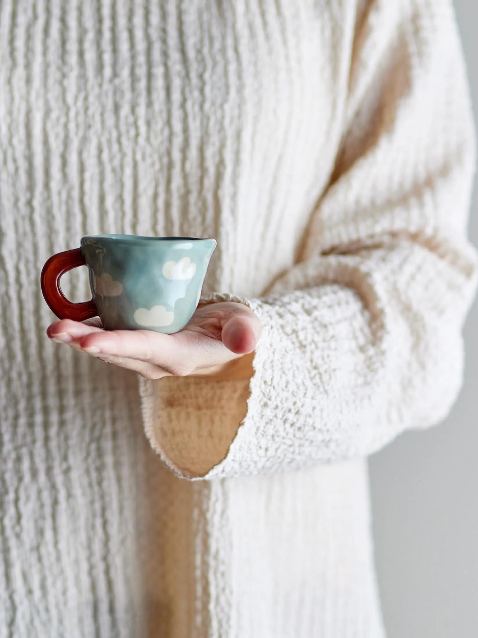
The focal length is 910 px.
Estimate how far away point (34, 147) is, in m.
0.796
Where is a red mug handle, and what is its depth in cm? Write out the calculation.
Location: (55, 289)
Opposite edges: (56, 254), (73, 320)
Size in the image = √((73 - 56)² + (320 - 254)²) = 68 px
Real size ≈ 4.7 cm
Distance from the camera = focal length × real size / size in the image = 910 × 4.7 / 68 = 62.9 cm
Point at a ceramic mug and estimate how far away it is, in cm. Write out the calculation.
Location: (132, 280)
Opposite edges: (42, 285), (204, 277)
Size in the image = √((204 - 42)² + (285 - 277)²) = 162 px
Real size ≈ 10.8 cm
Distance from the camera = focal length × real size / size in the image = 910 × 10.8 / 162 = 60.7 cm
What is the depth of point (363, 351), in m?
0.812
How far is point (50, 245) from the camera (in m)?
0.814
